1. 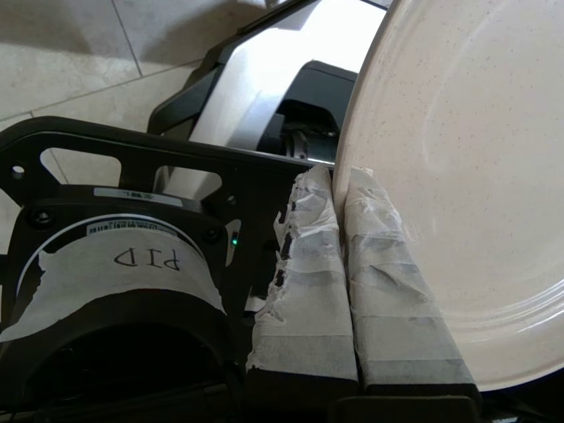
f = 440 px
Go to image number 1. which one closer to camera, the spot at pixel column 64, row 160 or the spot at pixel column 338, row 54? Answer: In the comparison between the spot at pixel column 64, row 160 and the spot at pixel column 338, row 54, the closer to the camera is the spot at pixel column 338, row 54.
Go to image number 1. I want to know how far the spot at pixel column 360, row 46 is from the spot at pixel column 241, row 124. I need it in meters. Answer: The distance from the spot at pixel column 360, row 46 to the spot at pixel column 241, row 124 is 0.192 m.
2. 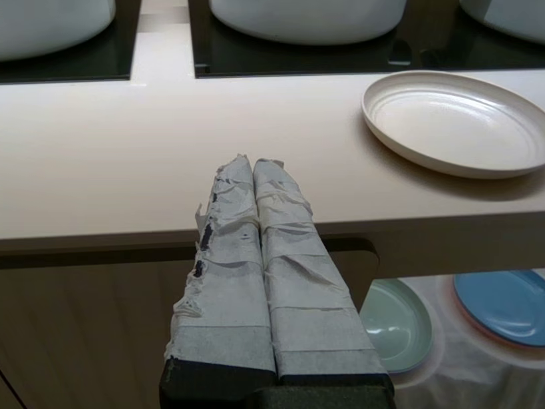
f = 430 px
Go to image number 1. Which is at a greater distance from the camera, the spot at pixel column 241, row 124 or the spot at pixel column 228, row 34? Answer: Of the two, the spot at pixel column 241, row 124 and the spot at pixel column 228, row 34, the farther is the spot at pixel column 228, row 34.
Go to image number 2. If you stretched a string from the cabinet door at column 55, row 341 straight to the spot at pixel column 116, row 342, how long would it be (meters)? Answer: The straight-line distance between the cabinet door at column 55, row 341 and the spot at pixel column 116, row 342 is 0.064 m.
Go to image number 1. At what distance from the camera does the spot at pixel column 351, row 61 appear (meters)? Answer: Judging by eye, the spot at pixel column 351, row 61 is 0.583 m from the camera.
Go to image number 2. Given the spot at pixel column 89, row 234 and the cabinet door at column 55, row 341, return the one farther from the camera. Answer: Comparing the cabinet door at column 55, row 341 and the spot at pixel column 89, row 234, the more distant object is the cabinet door at column 55, row 341.
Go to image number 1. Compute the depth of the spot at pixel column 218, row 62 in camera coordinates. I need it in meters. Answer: The camera's distance to the spot at pixel column 218, row 62 comes out to 0.552 m.
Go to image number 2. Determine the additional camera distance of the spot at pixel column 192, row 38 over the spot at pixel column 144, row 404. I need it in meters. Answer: From the viewpoint, the spot at pixel column 192, row 38 is farther than the spot at pixel column 144, row 404 by approximately 0.096 m.
